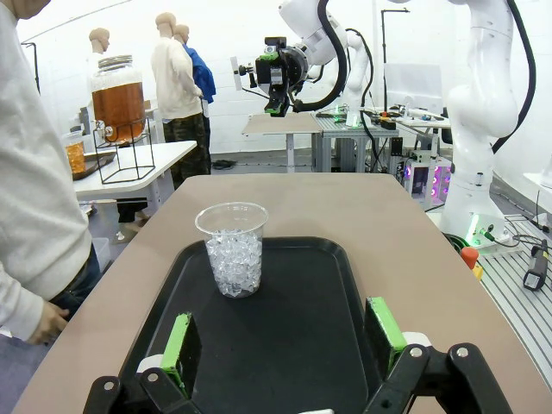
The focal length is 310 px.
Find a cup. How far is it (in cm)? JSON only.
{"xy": [234, 259], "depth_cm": 37.7}
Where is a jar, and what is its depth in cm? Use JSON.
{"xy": [118, 99], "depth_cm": 74.4}
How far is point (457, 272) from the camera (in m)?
0.437
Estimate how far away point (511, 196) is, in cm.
287.5
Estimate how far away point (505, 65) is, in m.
0.495
